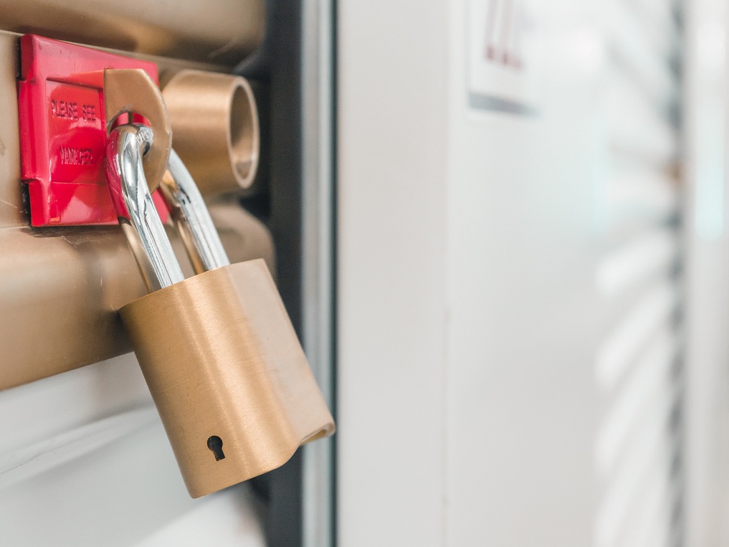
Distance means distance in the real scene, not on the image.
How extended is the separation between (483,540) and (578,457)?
257 millimetres

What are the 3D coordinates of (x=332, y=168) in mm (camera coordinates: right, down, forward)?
(-20, -65, 413)

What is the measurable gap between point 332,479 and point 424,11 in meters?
0.29

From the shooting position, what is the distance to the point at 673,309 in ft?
6.08

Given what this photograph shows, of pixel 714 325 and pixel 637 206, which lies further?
pixel 714 325

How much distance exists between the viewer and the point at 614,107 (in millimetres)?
1102

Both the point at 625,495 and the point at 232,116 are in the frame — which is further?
the point at 625,495

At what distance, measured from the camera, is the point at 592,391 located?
2.44ft

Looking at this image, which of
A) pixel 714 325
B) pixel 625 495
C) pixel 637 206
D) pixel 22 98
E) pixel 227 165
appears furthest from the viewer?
pixel 714 325

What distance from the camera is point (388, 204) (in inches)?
15.7

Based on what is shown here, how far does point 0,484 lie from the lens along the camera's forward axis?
265 millimetres

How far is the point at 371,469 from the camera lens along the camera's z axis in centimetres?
42

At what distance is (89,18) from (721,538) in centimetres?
304

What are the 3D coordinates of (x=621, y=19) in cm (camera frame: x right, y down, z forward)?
(42, -42, 109)

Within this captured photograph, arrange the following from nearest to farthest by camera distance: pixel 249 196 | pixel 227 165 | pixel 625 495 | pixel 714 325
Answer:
pixel 227 165
pixel 249 196
pixel 625 495
pixel 714 325

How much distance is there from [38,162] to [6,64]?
4 centimetres

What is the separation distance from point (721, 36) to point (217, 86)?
6.98ft

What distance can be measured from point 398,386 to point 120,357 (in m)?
0.17

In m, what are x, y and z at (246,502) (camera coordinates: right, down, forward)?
(-0.07, 0.14, 0.41)

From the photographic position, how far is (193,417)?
263 mm

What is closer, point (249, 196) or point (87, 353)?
point (87, 353)

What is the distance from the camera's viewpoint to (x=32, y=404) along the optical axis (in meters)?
0.27

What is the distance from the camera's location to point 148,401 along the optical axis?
33cm
